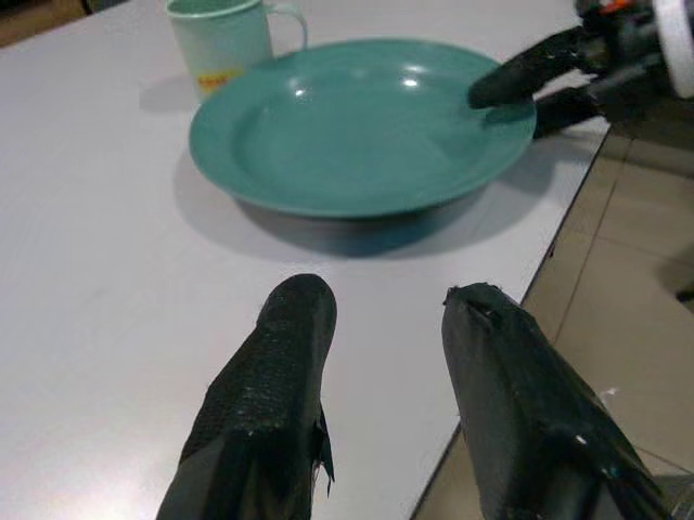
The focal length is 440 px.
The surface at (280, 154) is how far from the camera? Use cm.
31.9 cm.
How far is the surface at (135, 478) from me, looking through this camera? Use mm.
178 mm.
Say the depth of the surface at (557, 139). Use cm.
29.9 cm.
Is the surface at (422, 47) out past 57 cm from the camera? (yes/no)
No.
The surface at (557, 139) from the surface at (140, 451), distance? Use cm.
30.4 cm.
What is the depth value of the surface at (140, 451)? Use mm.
185 mm.
